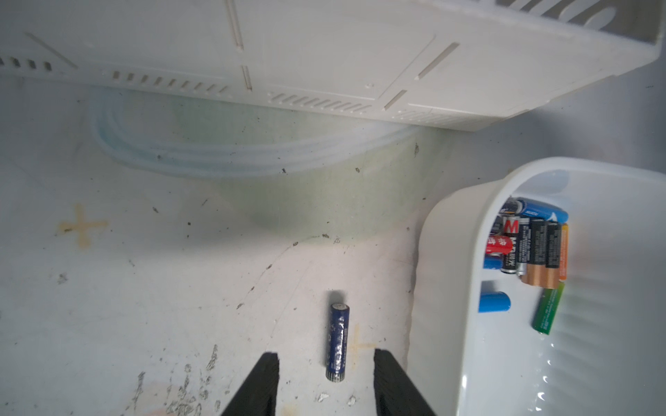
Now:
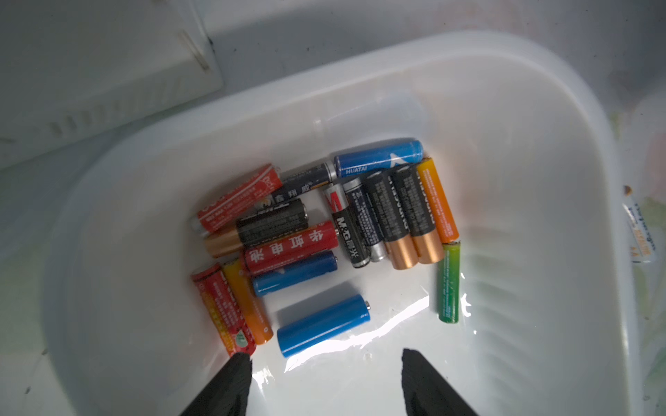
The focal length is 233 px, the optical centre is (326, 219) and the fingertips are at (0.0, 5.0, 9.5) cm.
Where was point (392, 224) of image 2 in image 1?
[541, 253]
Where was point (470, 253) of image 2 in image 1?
[569, 293]
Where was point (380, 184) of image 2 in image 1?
[544, 227]
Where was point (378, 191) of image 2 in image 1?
[541, 231]
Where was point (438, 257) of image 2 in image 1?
[552, 286]
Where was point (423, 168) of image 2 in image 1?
[562, 228]
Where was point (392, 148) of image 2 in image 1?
[554, 209]
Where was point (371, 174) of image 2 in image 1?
[536, 219]
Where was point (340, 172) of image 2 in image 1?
[523, 210]
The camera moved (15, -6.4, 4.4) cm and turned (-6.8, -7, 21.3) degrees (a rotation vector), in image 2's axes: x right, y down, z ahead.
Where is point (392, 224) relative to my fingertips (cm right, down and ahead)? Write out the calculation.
Same point in image 1: (541, 253)
Lens distortion: small
Corrected for the turn = (541, 253) rotated by (6.8, 7, -21.3) degrees = (595, 131)
Disparity in x = 595 - 392 = 203 px
Pixels from centre = 595 - 326 = 269 px
Depth = (focal length * move right - pixels from centre * move ahead) / disparity = (233 * 15 - 269 * 4.4) / 203 = (3495 - 1183.6) / 203 = 2311.4 / 203 = 11.4 cm
Right of the camera = (x - centre x) * depth / focal length = (392 - 326) * 11.4 / 233 = 3.2 cm
Down from the camera = (y - centre y) * depth / focal length = (224 - 219) * 11.4 / 233 = 0.2 cm
Offset = (right, down, depth) - fingertips = (3.2, 0.2, 11.4) - (0.0, 5.0, 9.5) = (3.2, -4.8, 1.9) cm
Would the fingertips close on that exact spot? no
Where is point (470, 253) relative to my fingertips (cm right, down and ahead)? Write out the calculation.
Same point in image 1: (569, 293)
Lens distortion: small
Corrected for the turn = (569, 293) rotated by (6.8, 7, -21.3) degrees = (642, 162)
Disparity in x = 642 - 470 = 172 px
Pixels from centre = 642 - 326 = 316 px
Depth = (focal length * move right - pixels from centre * move ahead) / disparity = (233 * 15 - 316 * 4.4) / 172 = (3495 - 1390.4) / 172 = 2104.6 / 172 = 12.2 cm
Right of the camera: about 7.5 cm
Down from the camera: about 1.6 cm
Offset = (right, down, depth) - fingertips = (7.5, 1.6, 12.2) - (0.0, 5.0, 9.5) = (7.5, -3.4, 2.7) cm
Would the fingertips close on that exact spot? no
